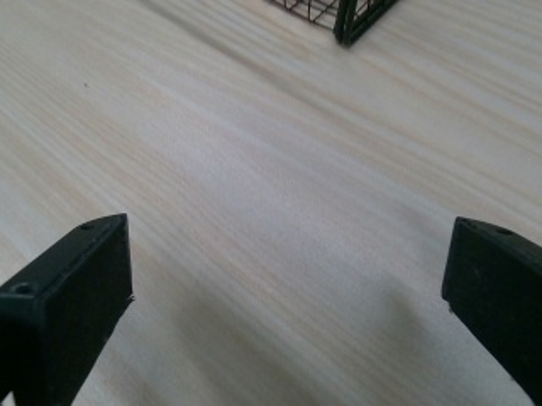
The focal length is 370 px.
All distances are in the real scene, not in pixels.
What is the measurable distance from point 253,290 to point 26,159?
10.1 cm

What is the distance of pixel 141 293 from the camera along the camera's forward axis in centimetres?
11.6

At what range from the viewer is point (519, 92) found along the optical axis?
150mm

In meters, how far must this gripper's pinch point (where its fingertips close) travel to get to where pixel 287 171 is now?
0.028

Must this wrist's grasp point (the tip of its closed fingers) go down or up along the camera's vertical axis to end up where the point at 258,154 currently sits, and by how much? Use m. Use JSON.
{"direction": "up", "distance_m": 0.024}

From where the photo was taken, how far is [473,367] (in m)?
0.108

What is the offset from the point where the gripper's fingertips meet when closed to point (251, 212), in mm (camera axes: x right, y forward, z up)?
(-9, 15, 3)

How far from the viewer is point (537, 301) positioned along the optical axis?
0.067 m

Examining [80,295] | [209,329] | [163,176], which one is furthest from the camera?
[163,176]

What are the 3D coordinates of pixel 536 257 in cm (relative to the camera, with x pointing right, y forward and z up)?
(4.9, 7.0, -1.0)

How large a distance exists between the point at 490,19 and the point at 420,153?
81mm

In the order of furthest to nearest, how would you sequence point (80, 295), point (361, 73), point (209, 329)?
point (361, 73), point (209, 329), point (80, 295)

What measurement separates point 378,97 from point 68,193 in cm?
12.4

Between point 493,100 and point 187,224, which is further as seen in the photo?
point 493,100

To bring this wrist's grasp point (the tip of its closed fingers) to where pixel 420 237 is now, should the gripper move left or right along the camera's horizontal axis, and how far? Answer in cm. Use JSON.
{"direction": "right", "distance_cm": 4.7}

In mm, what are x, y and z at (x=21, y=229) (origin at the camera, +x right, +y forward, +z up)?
(-88, 124, -9)

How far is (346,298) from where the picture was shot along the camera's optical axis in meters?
0.116

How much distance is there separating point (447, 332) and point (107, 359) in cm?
10.2

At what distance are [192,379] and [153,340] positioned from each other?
0.017 meters

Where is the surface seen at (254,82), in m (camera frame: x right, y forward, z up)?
(-0.007, 0.151, 0.050)

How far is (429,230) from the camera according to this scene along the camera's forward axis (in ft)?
0.410

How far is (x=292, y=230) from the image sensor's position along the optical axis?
0.125 meters

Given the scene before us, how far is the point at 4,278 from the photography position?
0.117 m

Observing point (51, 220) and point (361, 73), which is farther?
point (361, 73)

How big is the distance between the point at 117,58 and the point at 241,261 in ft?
0.353

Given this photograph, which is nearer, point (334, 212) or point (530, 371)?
point (530, 371)

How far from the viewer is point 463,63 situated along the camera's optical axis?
0.512 feet
